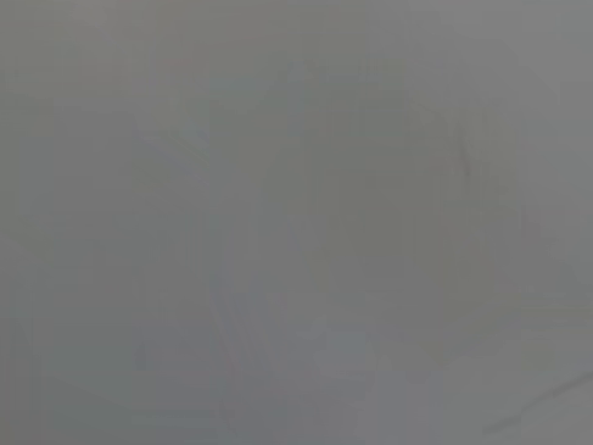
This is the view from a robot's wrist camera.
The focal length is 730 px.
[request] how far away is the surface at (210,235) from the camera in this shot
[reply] 11.3 in.
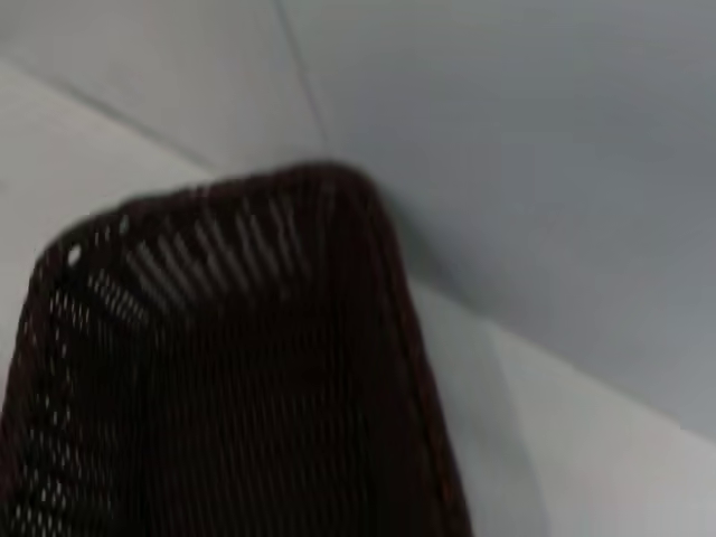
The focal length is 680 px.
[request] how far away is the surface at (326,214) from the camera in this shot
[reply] 19.0 in.
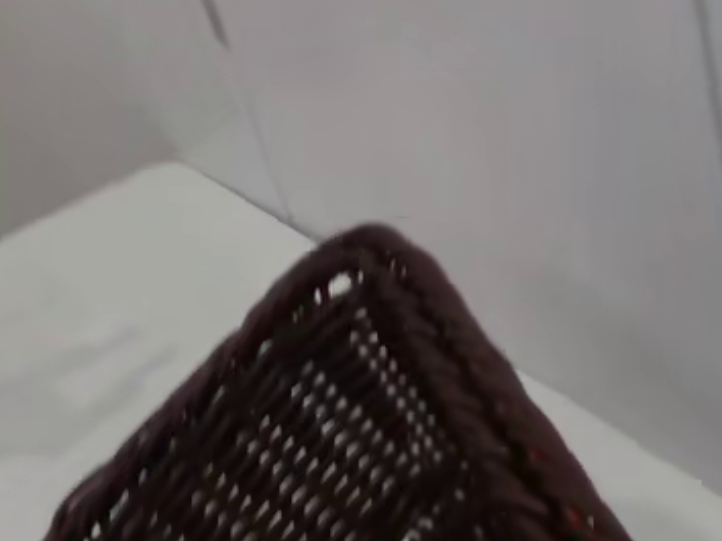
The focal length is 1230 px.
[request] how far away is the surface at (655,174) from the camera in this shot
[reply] 17.9 in.
